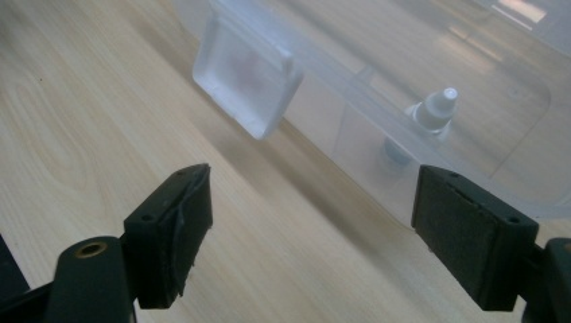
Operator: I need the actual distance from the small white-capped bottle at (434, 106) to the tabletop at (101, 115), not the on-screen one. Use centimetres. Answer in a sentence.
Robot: The estimated distance from the tabletop at (101, 115) to the small white-capped bottle at (434, 106) is 24.8 cm.
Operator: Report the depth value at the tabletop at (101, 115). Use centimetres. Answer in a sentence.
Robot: From where the picture was taken, the tabletop at (101, 115) is about 24.3 cm away.
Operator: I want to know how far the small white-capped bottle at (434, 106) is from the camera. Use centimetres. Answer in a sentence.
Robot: The small white-capped bottle at (434, 106) sits 14.7 cm from the camera.
